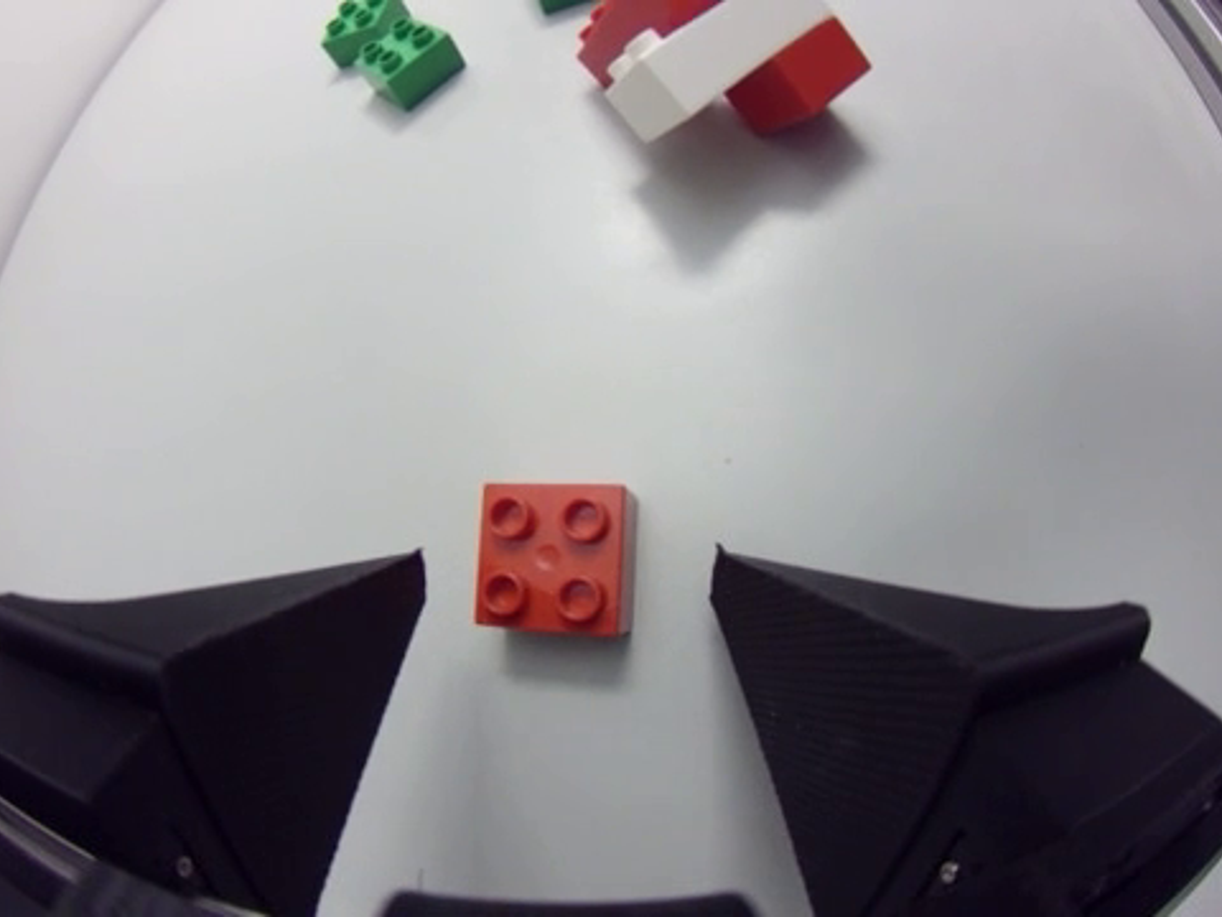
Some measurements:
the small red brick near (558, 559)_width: 3 cm.
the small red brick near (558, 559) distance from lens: 12 cm.
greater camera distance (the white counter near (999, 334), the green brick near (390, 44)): The green brick.
